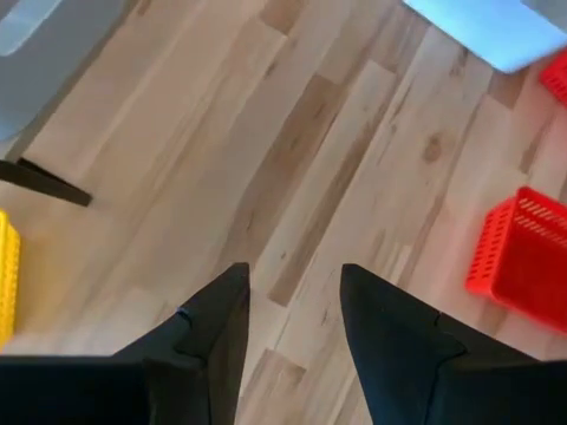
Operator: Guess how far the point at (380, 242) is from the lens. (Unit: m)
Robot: 0.390m
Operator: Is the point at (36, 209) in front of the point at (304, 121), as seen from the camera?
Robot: yep
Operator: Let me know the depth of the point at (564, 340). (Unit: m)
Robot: 0.414m
